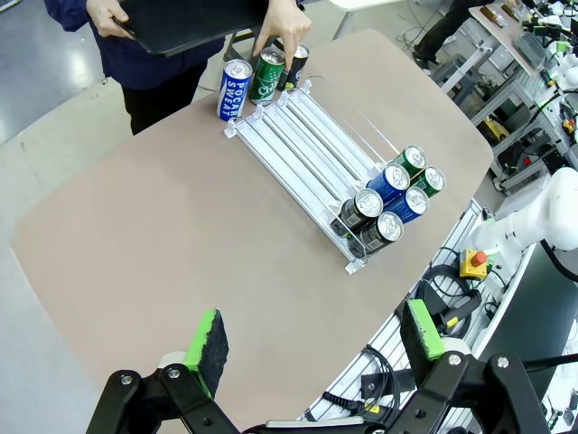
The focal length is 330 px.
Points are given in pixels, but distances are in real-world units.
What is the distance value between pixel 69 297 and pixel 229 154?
1.323 feet

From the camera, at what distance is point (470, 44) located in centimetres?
309.5

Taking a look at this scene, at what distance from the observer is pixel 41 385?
0.981m

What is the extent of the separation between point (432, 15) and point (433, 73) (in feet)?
4.371

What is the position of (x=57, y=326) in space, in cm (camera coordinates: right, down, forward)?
(-38.8, 17.7, 43.3)

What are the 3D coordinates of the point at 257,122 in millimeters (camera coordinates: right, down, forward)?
(-64, -208, 669)

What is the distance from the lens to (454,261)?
887 millimetres

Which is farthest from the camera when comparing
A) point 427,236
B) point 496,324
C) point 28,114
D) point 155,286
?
point 28,114

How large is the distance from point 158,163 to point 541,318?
1.212 metres

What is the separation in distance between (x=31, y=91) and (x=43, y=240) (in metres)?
1.670

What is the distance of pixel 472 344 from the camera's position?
0.804m

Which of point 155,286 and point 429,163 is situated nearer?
point 155,286

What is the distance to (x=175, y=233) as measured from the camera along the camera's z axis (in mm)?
548

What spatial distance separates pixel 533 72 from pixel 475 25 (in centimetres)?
221.4

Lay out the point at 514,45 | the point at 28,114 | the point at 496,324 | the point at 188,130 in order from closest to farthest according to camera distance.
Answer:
the point at 188,130, the point at 496,324, the point at 28,114, the point at 514,45

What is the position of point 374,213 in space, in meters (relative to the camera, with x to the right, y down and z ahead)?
(0.141, -0.012, 0.526)

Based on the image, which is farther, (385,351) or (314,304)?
(385,351)

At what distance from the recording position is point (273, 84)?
2.105ft

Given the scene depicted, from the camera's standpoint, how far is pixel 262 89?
64.6cm

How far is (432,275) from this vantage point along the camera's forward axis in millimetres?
841

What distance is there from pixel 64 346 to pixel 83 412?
29.3 centimetres

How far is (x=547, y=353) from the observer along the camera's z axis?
2.618 ft

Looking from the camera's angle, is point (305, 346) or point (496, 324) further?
point (496, 324)
